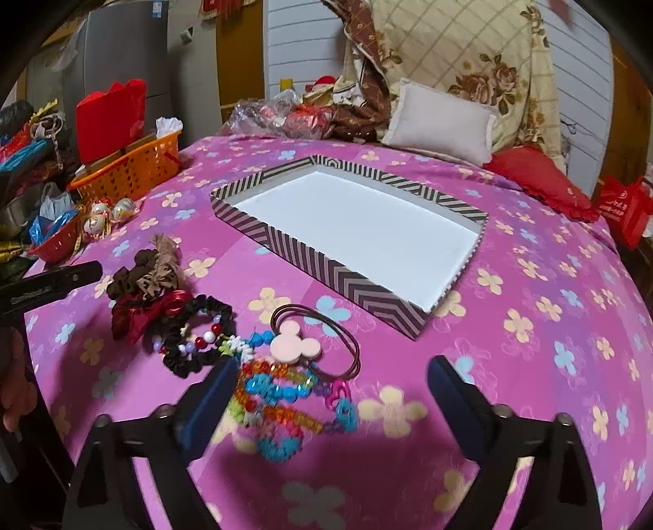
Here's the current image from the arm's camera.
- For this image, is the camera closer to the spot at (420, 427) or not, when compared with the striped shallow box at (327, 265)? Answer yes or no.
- Yes.
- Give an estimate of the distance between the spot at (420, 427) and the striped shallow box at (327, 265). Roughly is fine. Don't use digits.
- Fifteen centimetres.
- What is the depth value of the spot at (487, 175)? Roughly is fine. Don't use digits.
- Forty-six centimetres.
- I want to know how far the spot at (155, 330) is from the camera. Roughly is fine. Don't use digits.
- Nineteen centimetres.
